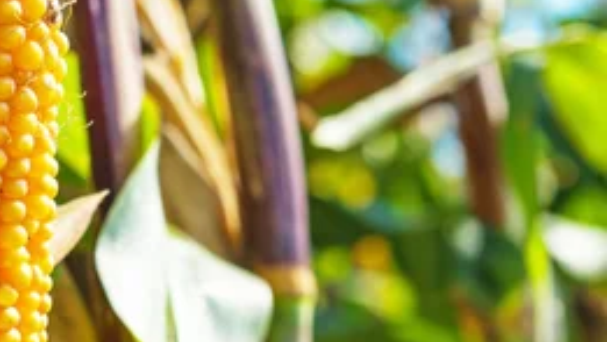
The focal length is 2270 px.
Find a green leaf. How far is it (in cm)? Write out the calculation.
Position in the image: (433, 87)
Edges: (312, 136), (591, 31)
Apparent span = √((591 - 312)² + (136 - 31)²) = 298 px
Real span ≈ 12.1 cm
Distance = focal length × real span / apparent span = 2270 × 12.1 / 298 = 92.2 cm
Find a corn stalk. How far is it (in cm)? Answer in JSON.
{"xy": [110, 168], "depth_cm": 70.8}
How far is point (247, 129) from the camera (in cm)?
79.7
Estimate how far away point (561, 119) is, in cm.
114.6
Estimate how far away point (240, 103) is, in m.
0.797
